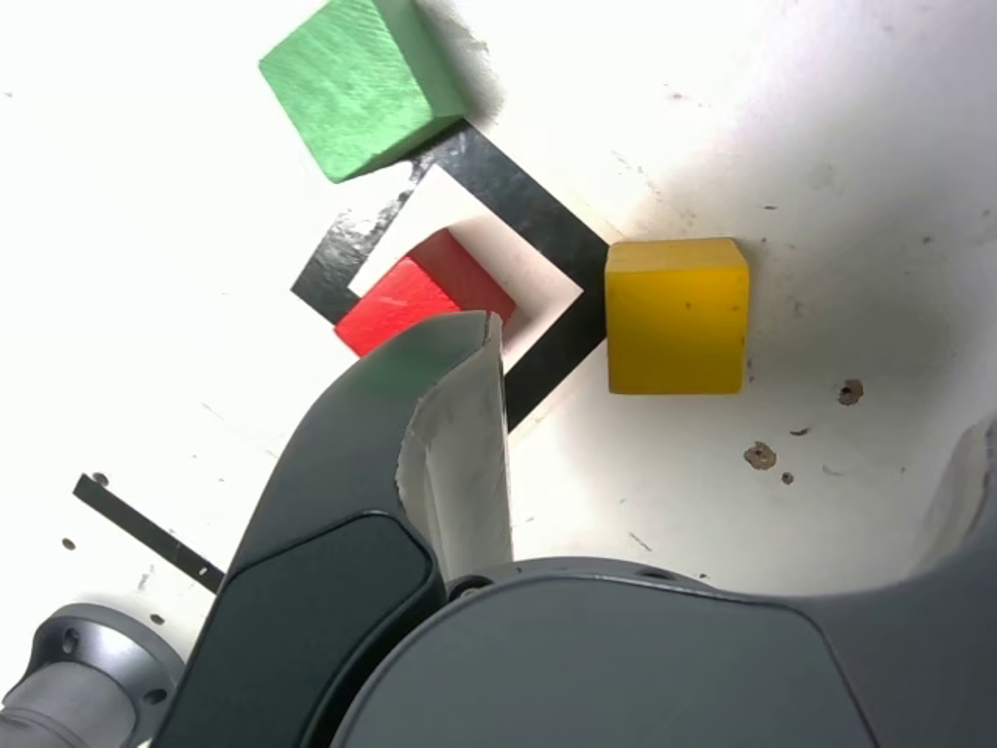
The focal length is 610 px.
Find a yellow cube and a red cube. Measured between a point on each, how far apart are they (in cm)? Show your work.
Yellow cube: pixel (675, 314), depth ≈ 17.7 cm
Red cube: pixel (421, 295), depth ≈ 19.3 cm
Gap in the image plane ≈ 7.6 cm
Depth gap = 19.3 - 17.7 = 1.6 cm
Total distance = sqrt(gap in the image plane^2 + depth gap^2) = sqrt(7.6^2 + 1.6^2) = 7.8 cm
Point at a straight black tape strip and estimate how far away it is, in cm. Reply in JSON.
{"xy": [150, 533], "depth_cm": 33.0}
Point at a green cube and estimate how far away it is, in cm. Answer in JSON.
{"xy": [363, 81], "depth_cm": 16.9}
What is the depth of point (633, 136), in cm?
19.7
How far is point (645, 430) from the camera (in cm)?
24.1
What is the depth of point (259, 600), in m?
0.066
